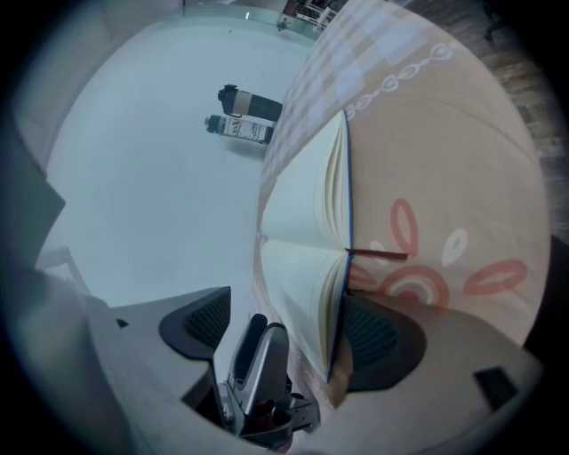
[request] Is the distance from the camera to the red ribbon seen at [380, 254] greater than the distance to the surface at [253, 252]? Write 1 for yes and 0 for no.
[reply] 0
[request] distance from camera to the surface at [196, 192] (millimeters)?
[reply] about 480 millimeters
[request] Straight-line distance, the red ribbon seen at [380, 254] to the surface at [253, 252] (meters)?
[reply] about 0.532 meters
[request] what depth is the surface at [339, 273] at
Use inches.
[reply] about 3.8 inches
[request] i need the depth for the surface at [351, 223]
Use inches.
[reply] about 4.0 inches
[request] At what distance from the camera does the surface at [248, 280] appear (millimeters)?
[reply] about 550 millimeters
